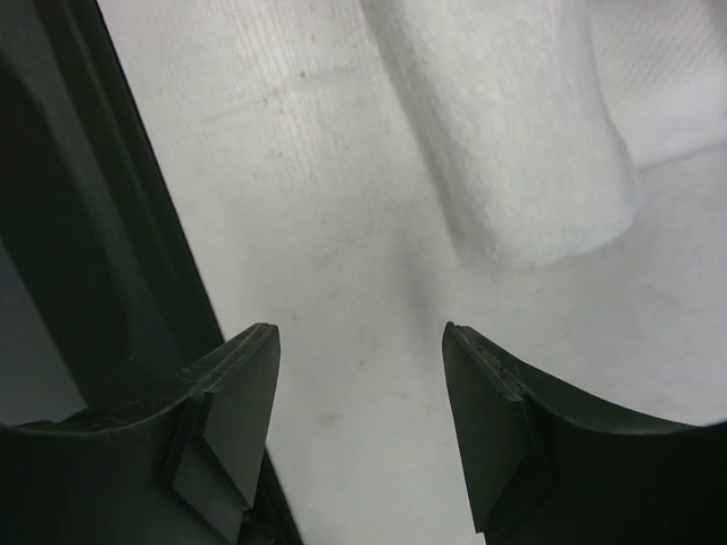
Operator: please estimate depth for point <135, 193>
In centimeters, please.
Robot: About 30 cm.
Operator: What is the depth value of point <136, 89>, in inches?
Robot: About 11 in.
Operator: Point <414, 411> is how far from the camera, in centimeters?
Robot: About 33 cm.
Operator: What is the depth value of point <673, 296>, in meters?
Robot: About 0.28 m.
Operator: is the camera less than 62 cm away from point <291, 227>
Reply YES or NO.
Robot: YES.
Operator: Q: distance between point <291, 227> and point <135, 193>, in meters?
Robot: About 0.11 m.
